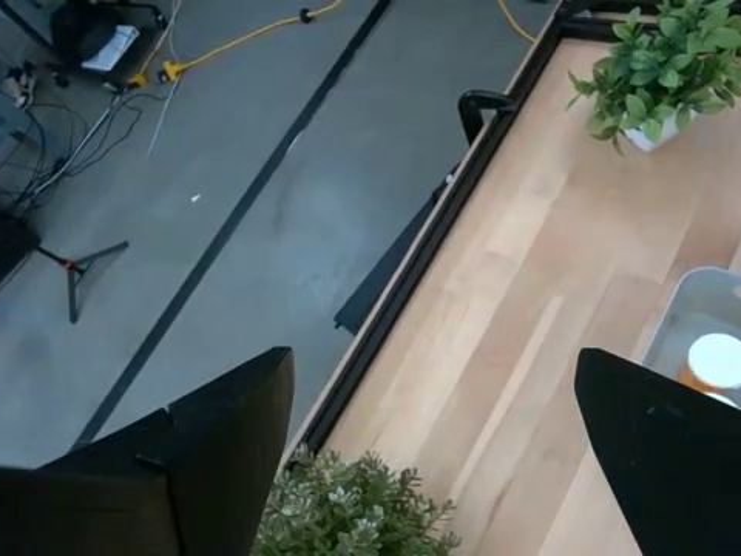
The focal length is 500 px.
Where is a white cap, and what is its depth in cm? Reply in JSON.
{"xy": [718, 360], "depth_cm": 41.4}
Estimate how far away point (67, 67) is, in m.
2.884
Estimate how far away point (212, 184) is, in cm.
220.6
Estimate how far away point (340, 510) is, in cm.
34.0
